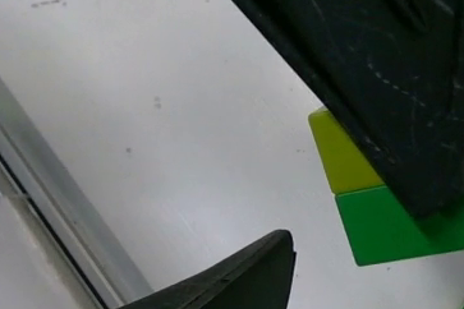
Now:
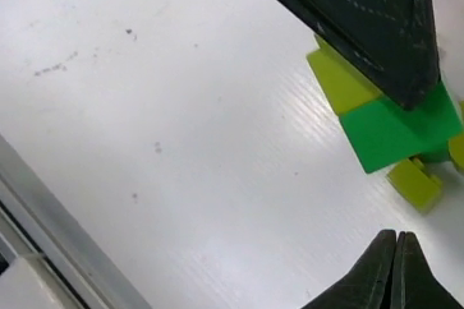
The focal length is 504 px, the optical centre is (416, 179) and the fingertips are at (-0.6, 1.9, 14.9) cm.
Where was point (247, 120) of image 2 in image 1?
[253, 88]
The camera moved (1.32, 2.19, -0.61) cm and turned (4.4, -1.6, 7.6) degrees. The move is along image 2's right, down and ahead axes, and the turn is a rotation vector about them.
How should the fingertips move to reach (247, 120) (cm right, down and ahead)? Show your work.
Match in image 1: (253, 88)
Lens distortion: small
Corrected for the turn = (253, 88) rotated by (-4.4, 1.6, -7.6) degrees = (262, 149)
Parallax in y = 149 − 120 = 29 px
Pixels from centre = 149 − 179 = -30 px
Depth = (focal length × move down − pixels from centre × move ahead) ÷ parallax = (504 × 2.19 − (-30) × (-0.61)) ÷ 29 = (1103.76 − 18.3) ÷ 29 = 1085.46 ÷ 29 = 37.4 cm
Right of the camera = (x − centre x) × depth ÷ focal length = (247 − 416) × 37.4 ÷ 504 = -12.5 cm
Down from the camera = (y − centre y) × depth ÷ focal length = (120 − 179) × 37.4 ÷ 504 = -4.4 cm
From the fingertips = (right, down, depth) − fingertips = (-12.5, -4.4, 37.4) − (-0.6, 1.9, 14.9) = (-11.9, -6.3, 22.5) cm
Between the fingers? no
